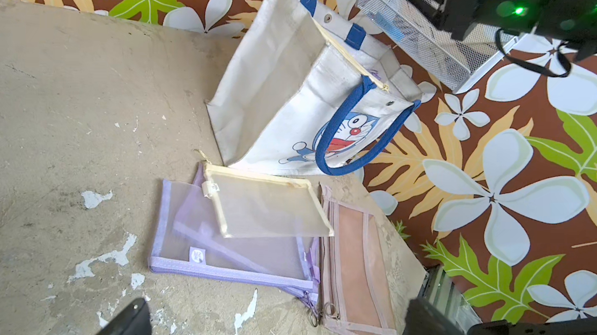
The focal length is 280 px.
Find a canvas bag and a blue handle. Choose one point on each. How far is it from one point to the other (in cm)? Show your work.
Canvas bag: pixel (302, 88), depth ≈ 36.3 cm
Blue handle: pixel (366, 84), depth ≈ 35.5 cm
Difference in the image plane ≈ 8.1 cm
Depth difference = 36.3 - 35.5 = 0.8 cm
Distance = √(difference in the image plane² + depth difference²) = √(8.1² + 0.8²) = 8.1 cm
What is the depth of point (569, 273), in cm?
53.3
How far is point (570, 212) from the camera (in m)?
0.518
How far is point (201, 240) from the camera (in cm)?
34.6
